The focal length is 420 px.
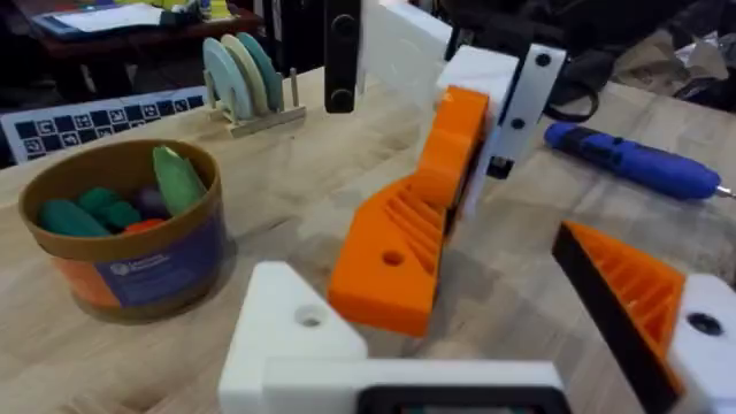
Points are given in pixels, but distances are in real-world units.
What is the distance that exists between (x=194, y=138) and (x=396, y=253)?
0.524 meters

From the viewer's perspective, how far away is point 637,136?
0.654m

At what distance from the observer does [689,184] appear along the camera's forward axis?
495mm

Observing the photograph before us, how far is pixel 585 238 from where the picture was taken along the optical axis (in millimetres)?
151

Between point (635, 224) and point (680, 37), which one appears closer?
point (635, 224)

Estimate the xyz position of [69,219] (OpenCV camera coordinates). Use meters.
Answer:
(-0.222, 0.006, 0.314)

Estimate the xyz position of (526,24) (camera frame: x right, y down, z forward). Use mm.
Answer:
(91, -105, 235)

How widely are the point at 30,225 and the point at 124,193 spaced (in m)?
0.102

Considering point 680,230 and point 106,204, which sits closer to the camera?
point 106,204

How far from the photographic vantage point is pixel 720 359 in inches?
3.99

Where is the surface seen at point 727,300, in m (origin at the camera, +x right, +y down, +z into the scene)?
(0.101, 0.025, 0.117)

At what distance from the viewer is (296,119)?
64.7cm

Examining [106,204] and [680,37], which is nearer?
[106,204]

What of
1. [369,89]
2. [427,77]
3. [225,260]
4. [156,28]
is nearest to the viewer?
[427,77]

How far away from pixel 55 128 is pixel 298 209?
4.253ft

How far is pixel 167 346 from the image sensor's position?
0.322 m

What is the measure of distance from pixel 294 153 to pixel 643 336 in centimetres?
49.2

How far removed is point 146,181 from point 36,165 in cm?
24.4

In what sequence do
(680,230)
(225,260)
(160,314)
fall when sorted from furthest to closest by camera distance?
(680,230)
(225,260)
(160,314)

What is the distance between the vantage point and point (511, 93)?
0.242 metres

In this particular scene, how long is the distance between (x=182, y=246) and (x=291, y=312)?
231mm

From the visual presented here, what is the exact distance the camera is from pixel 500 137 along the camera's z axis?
261 mm

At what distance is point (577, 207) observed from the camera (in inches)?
19.39
